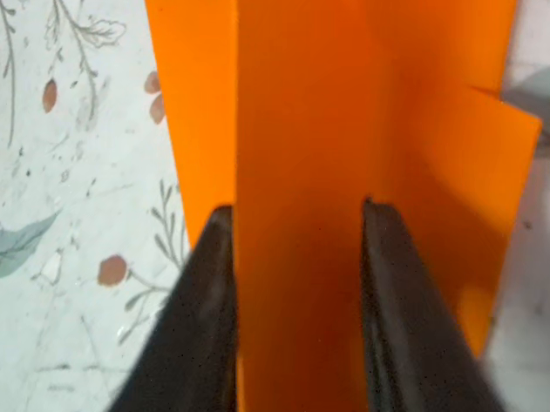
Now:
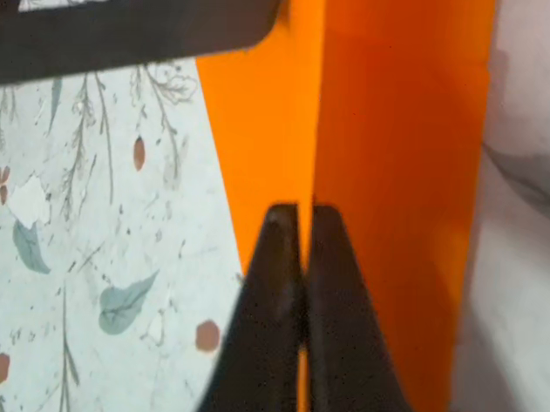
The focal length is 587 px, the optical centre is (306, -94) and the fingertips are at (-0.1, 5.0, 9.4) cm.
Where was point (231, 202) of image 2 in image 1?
[172, 134]
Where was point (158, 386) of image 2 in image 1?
[48, 325]
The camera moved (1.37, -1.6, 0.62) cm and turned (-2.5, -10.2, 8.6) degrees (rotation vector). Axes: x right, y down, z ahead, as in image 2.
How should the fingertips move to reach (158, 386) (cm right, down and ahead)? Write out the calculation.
Match in image 1: (48, 325)
Lens distortion: small
Without the rotation = (48, 325) rotated by (2.5, 10.2, -8.6) degrees = (227, 292)
Shift in y = 292 - 386 = -94 px
Pixels from centre = 292 - (-94) = 386 px
Depth = (focal length · move down - pixels from centre · move ahead) / shift = (587 · (-1.6) - 386 · 0.62) / (-94) = (-939.2 - 239.32) / (-94) = -1178.52 / (-94) = 12.5 cm
Right of the camera ≈ -3.2 cm
Down from the camera ≈ 9.6 cm
Offset = (right, down, depth) - fingertips = (-3.2, 9.6, 12.5) - (-0.1, 5.0, 9.4) = (-3.1, 4.6, 3.1) cm
Would closing now pinch that exact spot? no
